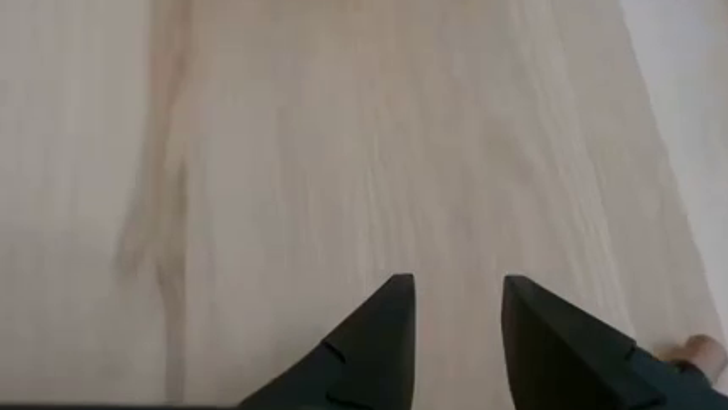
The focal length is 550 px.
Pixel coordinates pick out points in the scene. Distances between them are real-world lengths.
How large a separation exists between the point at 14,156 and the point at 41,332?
37 millimetres

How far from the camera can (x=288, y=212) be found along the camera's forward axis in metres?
0.138

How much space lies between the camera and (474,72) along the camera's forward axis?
0.184m

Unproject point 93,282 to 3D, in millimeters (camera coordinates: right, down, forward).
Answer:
(-54, 15, 115)

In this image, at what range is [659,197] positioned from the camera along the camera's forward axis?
0.203 metres

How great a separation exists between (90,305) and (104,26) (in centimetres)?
6.7

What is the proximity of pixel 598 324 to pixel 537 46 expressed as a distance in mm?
149

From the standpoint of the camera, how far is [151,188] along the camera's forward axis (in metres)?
0.126

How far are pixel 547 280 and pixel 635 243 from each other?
47mm

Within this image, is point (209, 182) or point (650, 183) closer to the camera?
point (209, 182)

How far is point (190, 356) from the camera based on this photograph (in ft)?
0.384

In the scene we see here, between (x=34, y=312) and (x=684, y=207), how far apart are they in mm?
215

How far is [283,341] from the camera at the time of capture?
4.96 inches

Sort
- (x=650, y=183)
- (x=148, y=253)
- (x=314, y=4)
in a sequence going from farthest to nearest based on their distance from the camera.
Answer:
(x=650, y=183) > (x=314, y=4) > (x=148, y=253)

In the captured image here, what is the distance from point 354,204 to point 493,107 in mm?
66

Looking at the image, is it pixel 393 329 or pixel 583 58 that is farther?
pixel 583 58

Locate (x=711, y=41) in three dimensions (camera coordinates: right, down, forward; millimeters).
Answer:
(180, -85, 267)

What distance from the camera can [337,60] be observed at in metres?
0.161

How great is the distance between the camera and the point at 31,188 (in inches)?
4.58

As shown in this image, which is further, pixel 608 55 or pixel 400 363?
pixel 608 55

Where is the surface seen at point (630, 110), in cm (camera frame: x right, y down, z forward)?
(10.9, -3.8, 21.5)

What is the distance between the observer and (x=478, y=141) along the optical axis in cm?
17.3

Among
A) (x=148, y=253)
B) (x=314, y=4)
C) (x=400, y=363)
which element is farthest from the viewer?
(x=314, y=4)
